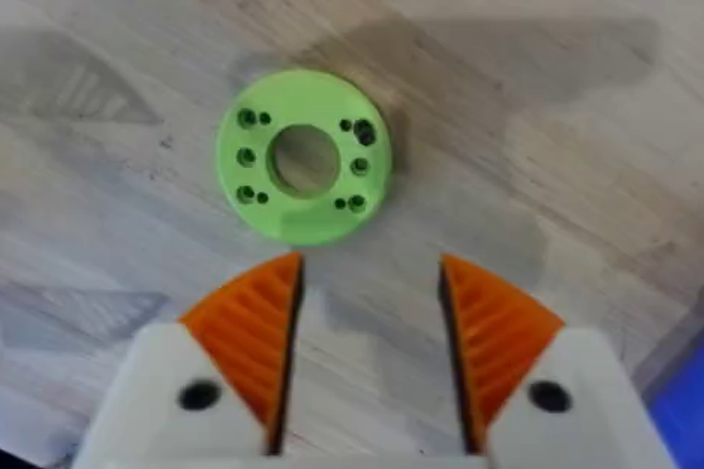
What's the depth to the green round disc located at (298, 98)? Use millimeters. About 264 millimeters
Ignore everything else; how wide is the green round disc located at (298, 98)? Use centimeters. About 9 centimeters
